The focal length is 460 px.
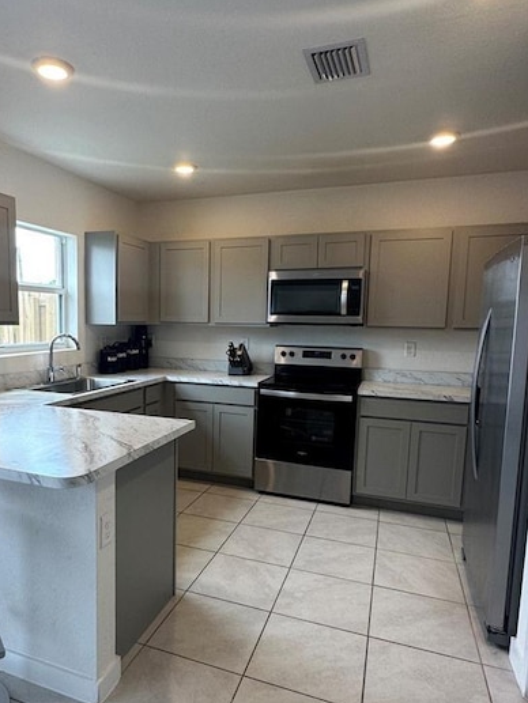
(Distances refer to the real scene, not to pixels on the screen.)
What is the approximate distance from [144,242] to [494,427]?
324 centimetres

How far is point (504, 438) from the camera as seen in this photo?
2.05m

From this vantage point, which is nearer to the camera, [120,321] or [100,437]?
[100,437]

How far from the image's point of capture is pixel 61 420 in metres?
2.01

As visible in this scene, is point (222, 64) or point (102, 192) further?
point (102, 192)

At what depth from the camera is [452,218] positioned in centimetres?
399

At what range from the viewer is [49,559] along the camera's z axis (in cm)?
157

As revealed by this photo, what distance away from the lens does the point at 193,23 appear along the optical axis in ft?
6.12

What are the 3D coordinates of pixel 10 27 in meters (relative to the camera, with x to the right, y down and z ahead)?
(-1.03, -1.30, 1.80)

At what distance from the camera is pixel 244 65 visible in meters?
2.18

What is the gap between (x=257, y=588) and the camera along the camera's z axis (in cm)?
238

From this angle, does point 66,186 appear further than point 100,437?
Yes

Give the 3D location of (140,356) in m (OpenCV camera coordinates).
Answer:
(-1.24, 0.07, 4.39)

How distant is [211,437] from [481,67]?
115 inches

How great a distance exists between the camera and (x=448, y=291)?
3684mm

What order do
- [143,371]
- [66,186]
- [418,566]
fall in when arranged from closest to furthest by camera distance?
[418,566] < [66,186] < [143,371]

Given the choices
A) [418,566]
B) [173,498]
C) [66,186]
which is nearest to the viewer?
[173,498]

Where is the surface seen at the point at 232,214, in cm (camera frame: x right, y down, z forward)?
(-34, -128, 442)

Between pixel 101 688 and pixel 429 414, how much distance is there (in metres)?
2.66

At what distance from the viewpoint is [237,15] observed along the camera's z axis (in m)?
1.83

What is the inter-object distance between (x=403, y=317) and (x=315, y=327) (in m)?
0.78

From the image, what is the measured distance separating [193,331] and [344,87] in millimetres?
2616

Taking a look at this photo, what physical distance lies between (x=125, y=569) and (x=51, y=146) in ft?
9.13
